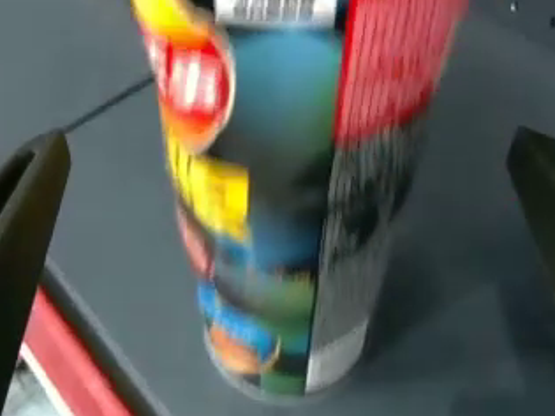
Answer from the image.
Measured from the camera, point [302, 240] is 124mm away.
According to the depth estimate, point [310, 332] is 162mm from the camera.
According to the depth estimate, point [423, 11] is 85mm from the camera.
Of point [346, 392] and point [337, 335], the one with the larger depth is point [346, 392].
